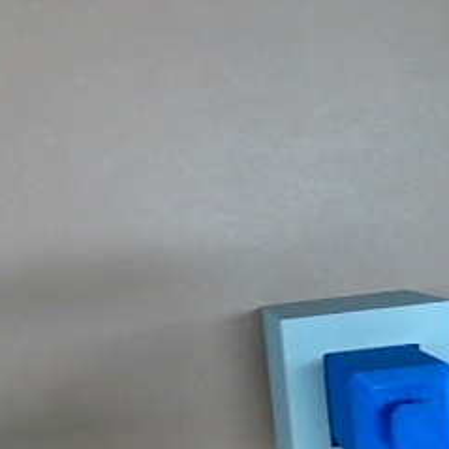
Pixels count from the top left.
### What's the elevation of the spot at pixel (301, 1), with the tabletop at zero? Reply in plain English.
Relative to the tabletop, the height of the spot at pixel (301, 1) is 0.0 cm.

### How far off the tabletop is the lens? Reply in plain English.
The lens's height over the tabletop is 45.3 cm.

